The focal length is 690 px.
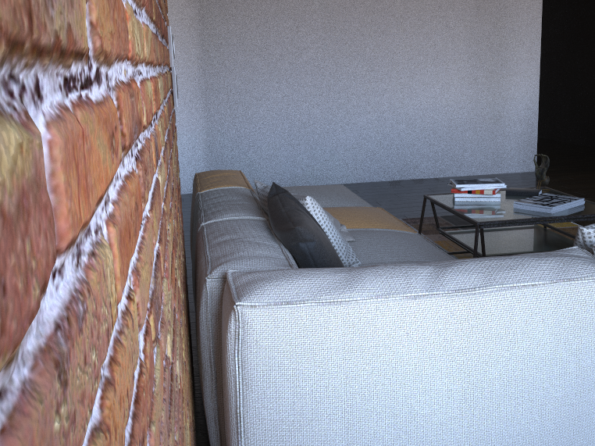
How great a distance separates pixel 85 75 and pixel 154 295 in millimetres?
363

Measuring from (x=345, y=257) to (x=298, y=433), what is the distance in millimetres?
1038

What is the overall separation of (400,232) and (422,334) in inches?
66.1

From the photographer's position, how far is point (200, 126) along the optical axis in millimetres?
6636

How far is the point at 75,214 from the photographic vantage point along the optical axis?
245mm

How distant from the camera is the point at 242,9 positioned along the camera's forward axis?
21.2 ft

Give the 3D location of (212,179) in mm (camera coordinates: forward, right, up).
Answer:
(3508, -432, 223)

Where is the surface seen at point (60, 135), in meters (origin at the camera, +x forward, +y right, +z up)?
(0.23, -0.08, 0.03)

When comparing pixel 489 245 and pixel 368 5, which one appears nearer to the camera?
pixel 489 245

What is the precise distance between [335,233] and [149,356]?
2086 millimetres

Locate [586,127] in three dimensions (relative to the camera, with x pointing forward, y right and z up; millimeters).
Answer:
(9026, 3692, 1222)

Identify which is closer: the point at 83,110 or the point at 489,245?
the point at 83,110

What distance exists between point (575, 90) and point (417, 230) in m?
5.39

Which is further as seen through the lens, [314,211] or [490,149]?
[490,149]

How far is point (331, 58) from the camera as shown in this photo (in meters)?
6.70

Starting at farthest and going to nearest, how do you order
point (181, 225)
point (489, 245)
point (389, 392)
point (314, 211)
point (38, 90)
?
1. point (489, 245)
2. point (314, 211)
3. point (181, 225)
4. point (389, 392)
5. point (38, 90)

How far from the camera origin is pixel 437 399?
171 cm

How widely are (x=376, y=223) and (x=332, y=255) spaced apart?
1229mm

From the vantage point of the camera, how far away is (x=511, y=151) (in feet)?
23.6

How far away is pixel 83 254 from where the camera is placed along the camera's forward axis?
0.94ft

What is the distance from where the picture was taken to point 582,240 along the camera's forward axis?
2.10 metres

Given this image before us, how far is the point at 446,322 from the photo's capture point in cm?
171

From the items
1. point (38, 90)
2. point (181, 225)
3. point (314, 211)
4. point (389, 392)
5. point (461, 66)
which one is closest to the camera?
point (38, 90)
